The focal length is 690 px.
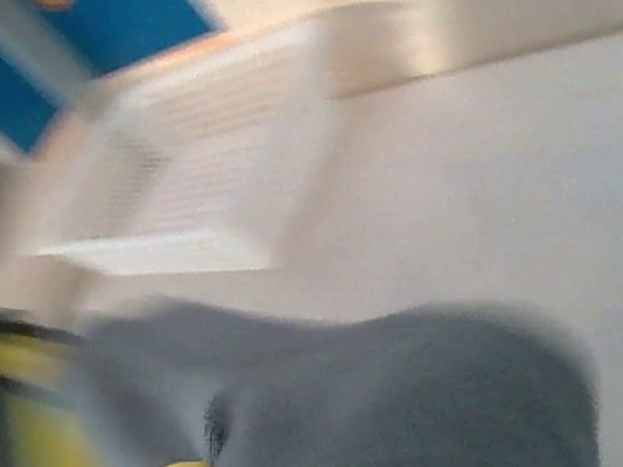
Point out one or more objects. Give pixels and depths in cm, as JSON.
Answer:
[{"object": "basket", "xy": [195, 174], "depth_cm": 82.7}, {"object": "cloth", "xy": [459, 427], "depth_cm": 9.8}]

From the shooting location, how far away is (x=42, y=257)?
841 mm

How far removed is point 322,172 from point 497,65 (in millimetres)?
181

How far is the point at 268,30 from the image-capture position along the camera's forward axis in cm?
70.9

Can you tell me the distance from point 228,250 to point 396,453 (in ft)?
1.703

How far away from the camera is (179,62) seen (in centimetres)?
80.1

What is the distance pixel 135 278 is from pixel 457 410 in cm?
70.1

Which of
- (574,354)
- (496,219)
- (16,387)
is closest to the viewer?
(16,387)

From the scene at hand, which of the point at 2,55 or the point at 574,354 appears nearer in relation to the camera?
the point at 574,354

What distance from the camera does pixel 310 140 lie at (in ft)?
2.153

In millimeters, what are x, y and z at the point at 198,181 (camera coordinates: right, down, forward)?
(-134, -62, 808)

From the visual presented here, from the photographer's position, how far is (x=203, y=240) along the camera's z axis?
0.579m

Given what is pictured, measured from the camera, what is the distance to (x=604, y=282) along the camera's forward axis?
1.458 feet

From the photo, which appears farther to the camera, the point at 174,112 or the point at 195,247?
the point at 174,112

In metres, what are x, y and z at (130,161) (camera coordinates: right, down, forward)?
(-0.228, -0.091, 0.848)

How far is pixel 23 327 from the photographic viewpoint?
223 millimetres

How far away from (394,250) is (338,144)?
0.175 m

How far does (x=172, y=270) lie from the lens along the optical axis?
0.711 m
